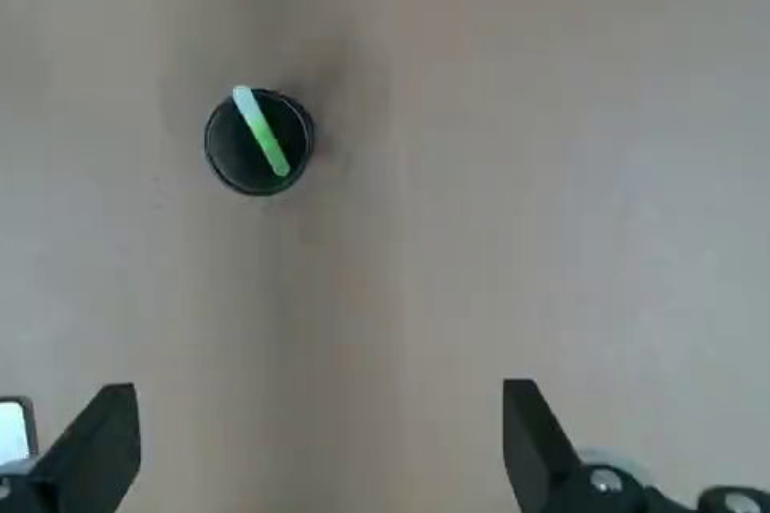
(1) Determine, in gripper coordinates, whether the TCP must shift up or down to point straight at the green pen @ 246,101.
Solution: up
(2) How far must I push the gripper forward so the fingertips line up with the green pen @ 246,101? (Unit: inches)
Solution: ~13.5 inches
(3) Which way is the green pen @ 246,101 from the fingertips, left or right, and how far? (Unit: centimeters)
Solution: 8.2 centimeters left
